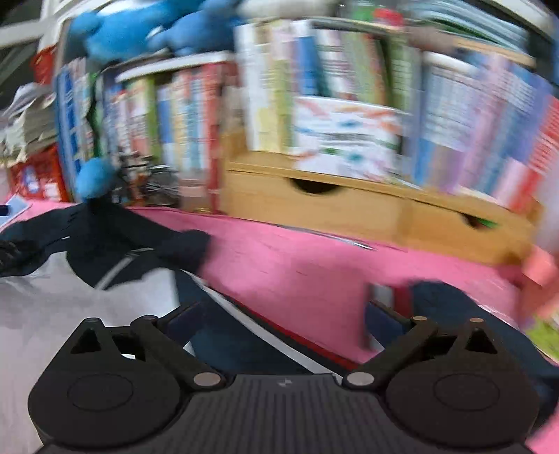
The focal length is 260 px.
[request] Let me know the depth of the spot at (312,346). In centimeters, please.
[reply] Around 18.7 centimeters.
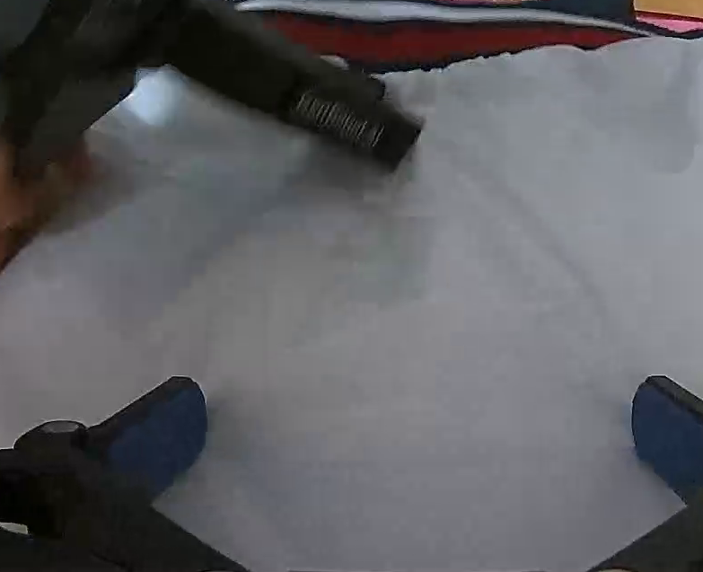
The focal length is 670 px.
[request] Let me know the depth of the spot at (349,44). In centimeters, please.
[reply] Around 25.8 centimeters.
